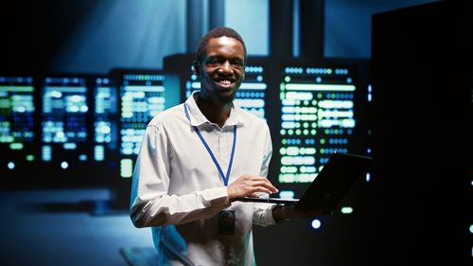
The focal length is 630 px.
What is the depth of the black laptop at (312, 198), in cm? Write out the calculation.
Endpoints: (234, 200), (372, 159)
Physical size ≈ 37.0 cm
Apparent size = √((372 - 234)² + (200 - 159)²) = 144 px
Distance from the camera = focal length × physical size / apparent size = 630 × 37.0 / 144 = 161.9 cm
